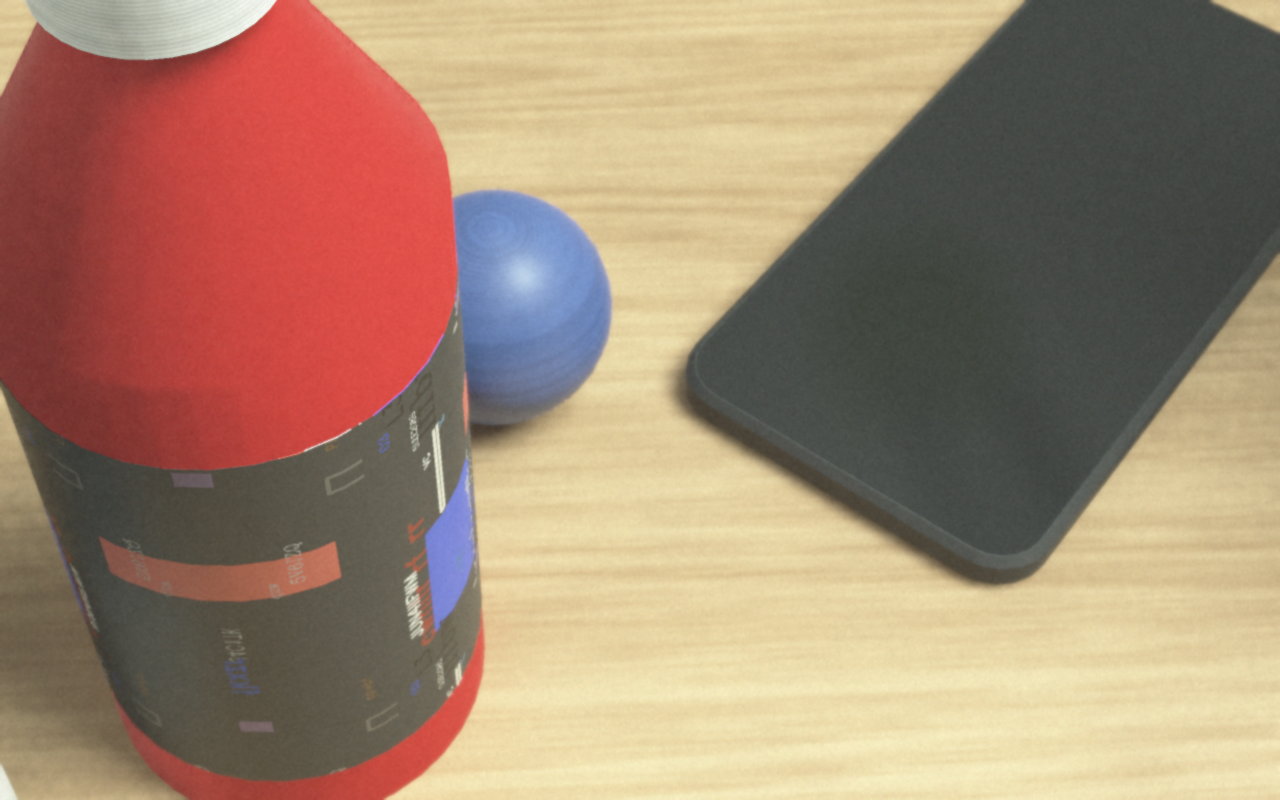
Depth to the point at 688,602, please. (Unit: millimetres)
363

Depth to the ball at 526,304, please. (Unit: millimetres)
355

Depth to the point at 678,223, please. (Unit: millimetres)
418

Depth to the point at 781,723, please. (Unit: millimetres)
349

Depth to the point at 1075,121, please. (Unit: millimetres)
427

